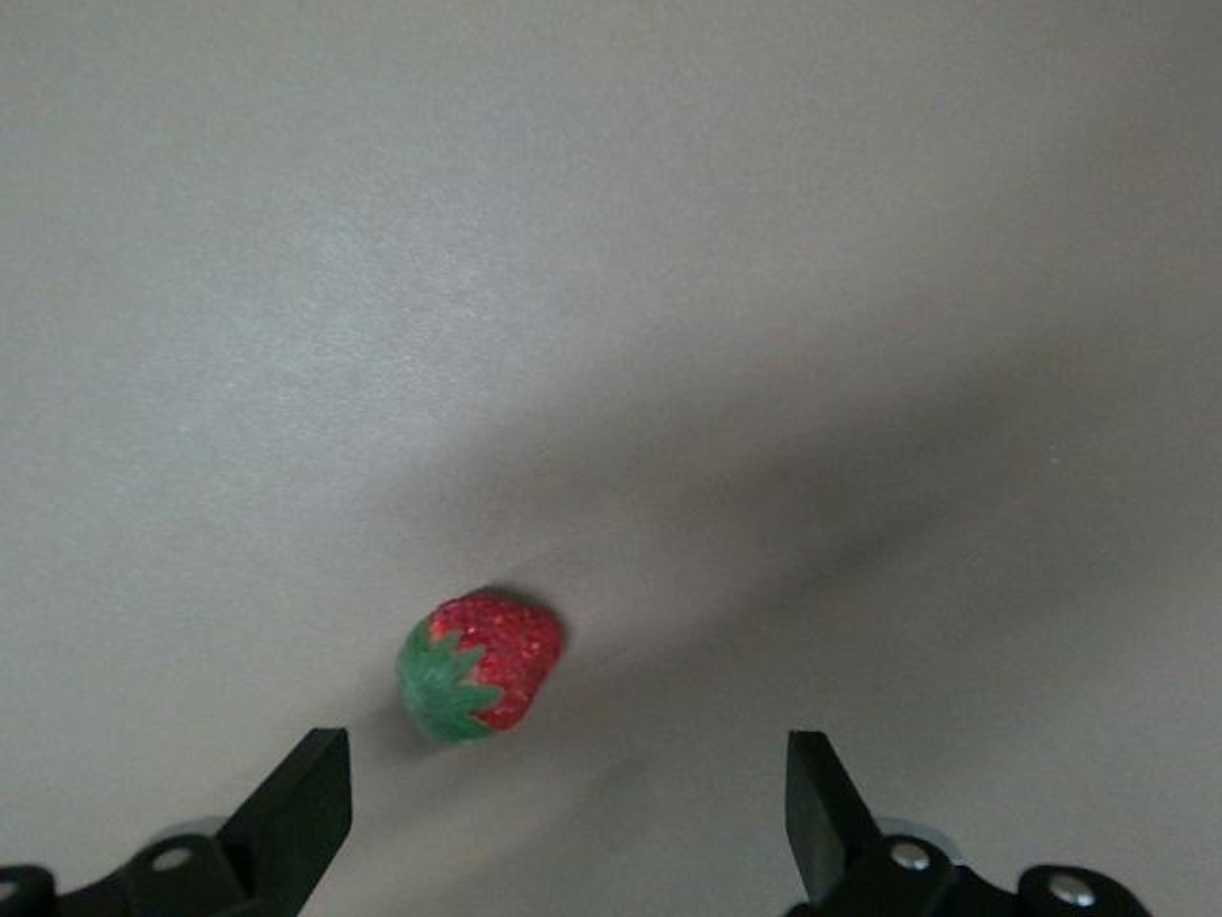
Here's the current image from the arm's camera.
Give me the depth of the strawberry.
6.7 inches.

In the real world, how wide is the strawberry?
1.3 inches.

